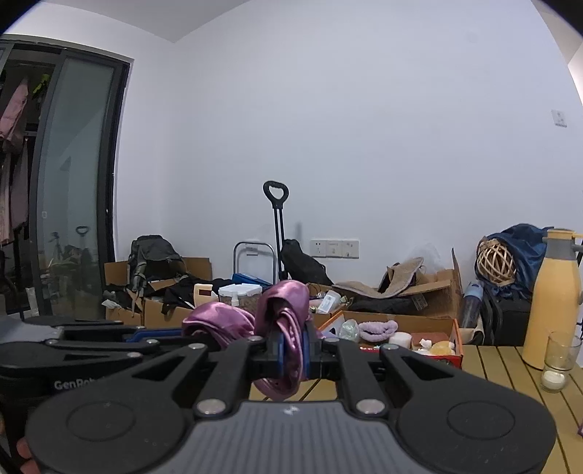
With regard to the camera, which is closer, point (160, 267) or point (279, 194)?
point (279, 194)

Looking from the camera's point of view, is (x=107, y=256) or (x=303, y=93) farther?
(x=107, y=256)

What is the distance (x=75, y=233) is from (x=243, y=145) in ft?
4.35

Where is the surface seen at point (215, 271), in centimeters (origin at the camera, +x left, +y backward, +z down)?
(50.0, -171.8, 5.3)

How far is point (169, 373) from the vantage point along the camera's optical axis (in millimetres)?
76

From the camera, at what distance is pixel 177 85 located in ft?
5.64

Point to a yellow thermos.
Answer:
(554, 299)

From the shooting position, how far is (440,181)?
1046 mm

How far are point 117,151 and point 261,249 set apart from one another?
1338mm

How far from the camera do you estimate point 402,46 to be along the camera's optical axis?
993 mm

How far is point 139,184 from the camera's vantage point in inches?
68.84

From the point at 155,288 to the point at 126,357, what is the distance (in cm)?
153.4

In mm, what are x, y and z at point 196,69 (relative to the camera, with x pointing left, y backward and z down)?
(746, -1624, -1510)

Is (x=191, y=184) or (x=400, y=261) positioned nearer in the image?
(x=400, y=261)

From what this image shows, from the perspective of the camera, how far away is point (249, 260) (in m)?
1.58

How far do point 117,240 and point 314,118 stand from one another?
154.8 cm

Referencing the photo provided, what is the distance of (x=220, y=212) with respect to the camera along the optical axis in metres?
1.65

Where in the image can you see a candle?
(553,381)

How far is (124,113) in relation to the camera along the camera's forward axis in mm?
1552
